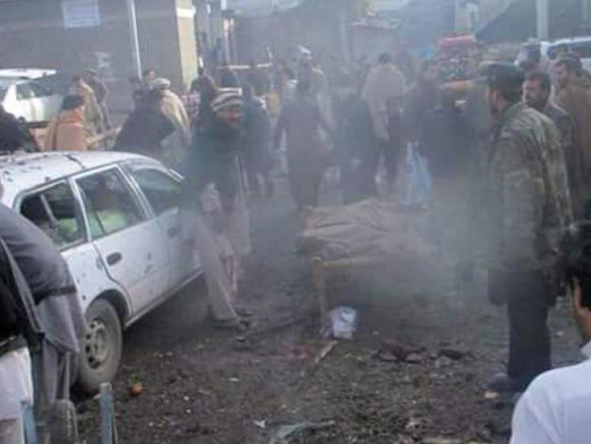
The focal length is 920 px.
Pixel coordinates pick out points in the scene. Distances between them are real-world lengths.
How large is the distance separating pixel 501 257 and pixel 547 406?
325 centimetres

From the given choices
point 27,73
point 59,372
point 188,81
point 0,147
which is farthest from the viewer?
point 188,81

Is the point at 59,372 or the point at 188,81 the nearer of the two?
the point at 59,372

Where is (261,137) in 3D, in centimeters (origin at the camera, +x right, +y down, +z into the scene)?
(-45, -110, 1200)

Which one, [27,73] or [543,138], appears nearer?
[543,138]

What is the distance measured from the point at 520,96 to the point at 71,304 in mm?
2639

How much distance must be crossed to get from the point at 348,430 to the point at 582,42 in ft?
65.3

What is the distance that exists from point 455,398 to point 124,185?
9.58ft

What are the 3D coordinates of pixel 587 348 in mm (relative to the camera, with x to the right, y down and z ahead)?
(638, 275, 1986)

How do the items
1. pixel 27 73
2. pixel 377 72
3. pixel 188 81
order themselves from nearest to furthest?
pixel 377 72 < pixel 27 73 < pixel 188 81

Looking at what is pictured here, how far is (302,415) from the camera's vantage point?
18.2ft

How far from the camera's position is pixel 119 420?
5.69 metres

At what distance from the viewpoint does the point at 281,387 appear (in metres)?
5.99

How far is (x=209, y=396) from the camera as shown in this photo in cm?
598

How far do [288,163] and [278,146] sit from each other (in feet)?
3.95

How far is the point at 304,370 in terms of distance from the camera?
6.26 metres

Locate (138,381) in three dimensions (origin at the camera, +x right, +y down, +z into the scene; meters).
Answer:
(-1.08, 1.10, 6.33)

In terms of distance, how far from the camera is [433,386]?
5828mm

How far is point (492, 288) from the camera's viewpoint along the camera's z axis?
521 cm

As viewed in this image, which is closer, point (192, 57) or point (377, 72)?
point (377, 72)

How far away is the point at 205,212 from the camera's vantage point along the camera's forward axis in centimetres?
725

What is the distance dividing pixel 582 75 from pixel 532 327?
3.99 m

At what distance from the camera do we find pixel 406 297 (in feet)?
24.5
